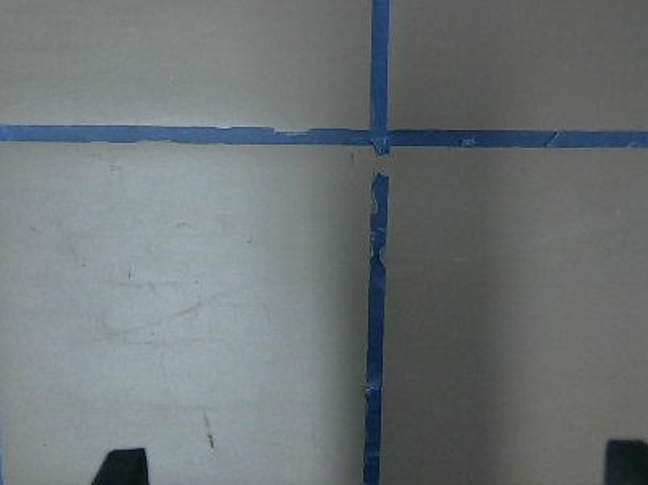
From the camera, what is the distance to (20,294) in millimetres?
462

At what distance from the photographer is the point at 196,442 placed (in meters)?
0.486

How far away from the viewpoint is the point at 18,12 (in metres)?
0.424

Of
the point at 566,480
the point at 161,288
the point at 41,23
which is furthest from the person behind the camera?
the point at 566,480

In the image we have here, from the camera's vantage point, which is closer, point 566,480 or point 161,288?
point 161,288

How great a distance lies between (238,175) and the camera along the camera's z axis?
1.471 feet

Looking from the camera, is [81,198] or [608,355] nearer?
[81,198]

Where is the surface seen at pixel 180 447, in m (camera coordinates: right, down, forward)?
(-0.092, 0.131, 0.487)

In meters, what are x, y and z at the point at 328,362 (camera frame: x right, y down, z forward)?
(0.003, 0.075, 0.476)

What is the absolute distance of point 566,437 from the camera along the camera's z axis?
0.491m

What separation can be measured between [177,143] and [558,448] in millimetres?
311

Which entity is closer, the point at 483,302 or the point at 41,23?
the point at 41,23

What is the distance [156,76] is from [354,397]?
235mm

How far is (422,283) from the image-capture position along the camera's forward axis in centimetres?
46.6

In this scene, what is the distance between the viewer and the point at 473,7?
0.429 m

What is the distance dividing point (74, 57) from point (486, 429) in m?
0.345

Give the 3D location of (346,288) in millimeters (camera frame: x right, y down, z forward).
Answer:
(14, 28, 466)

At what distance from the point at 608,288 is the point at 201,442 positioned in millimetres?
275

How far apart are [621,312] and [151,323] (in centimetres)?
29.4

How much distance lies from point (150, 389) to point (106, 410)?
0.031 m

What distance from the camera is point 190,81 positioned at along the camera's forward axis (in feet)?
1.426

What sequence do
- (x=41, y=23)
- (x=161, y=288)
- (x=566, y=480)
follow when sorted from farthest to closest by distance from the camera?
(x=566, y=480) → (x=161, y=288) → (x=41, y=23)

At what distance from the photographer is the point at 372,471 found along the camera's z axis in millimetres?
493
